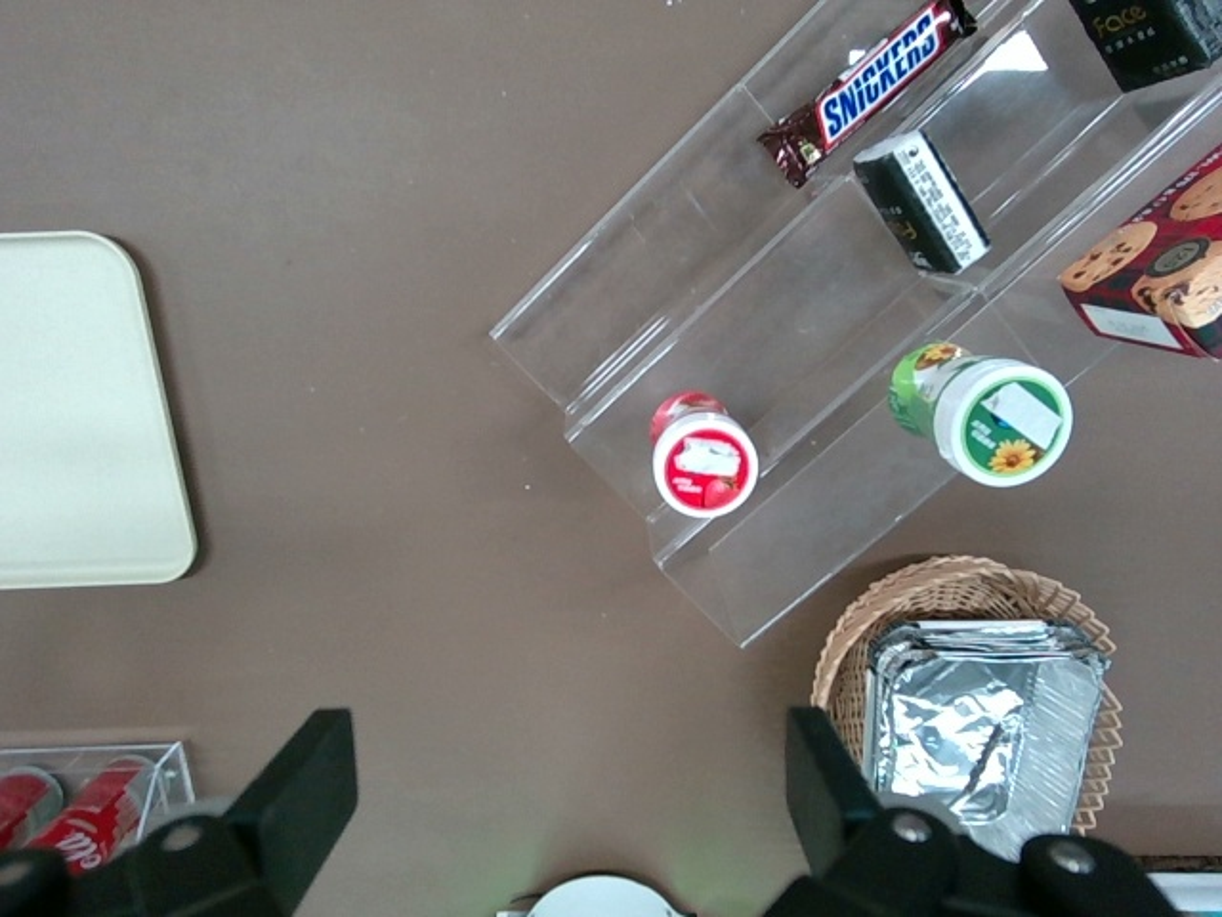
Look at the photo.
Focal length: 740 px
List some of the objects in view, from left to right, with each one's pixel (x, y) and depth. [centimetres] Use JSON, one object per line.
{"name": "white tray", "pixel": [92, 493], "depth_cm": 56.3}
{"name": "red soda can", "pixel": [105, 810], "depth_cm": 56.4}
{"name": "clear plastic bin", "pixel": [172, 788], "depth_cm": 62.5}
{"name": "white round object", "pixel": [705, 465], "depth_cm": 38.5}
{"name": "clear plastic bin", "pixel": [797, 310], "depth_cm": 45.8}
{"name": "chocolate bar", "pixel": [799, 142], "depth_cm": 46.2}
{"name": "chocolate bar", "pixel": [917, 197], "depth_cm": 37.5}
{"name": "wicker basket", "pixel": [957, 587], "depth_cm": 57.6}
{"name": "silver foil package", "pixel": [990, 725], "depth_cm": 57.5}
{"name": "white round object", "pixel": [1001, 423], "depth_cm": 31.6}
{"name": "red cookie box", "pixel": [1156, 281], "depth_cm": 31.6}

